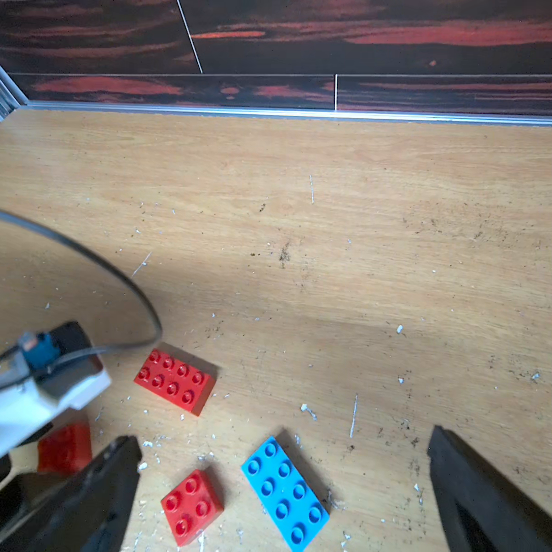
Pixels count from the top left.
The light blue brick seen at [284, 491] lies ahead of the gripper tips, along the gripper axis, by 6.8 cm.
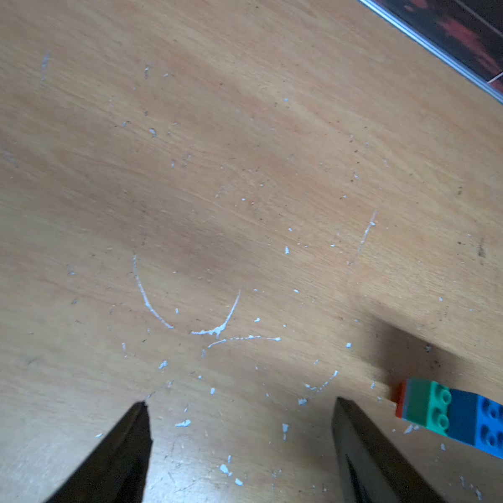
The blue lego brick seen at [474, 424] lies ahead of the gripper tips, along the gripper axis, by 6.9 cm.
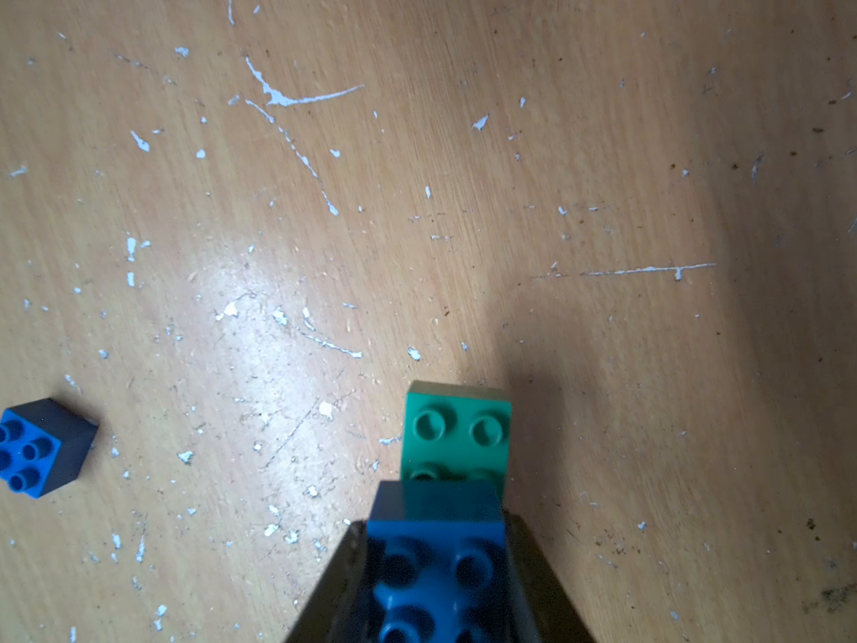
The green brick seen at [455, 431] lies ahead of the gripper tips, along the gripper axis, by 2.1 cm.
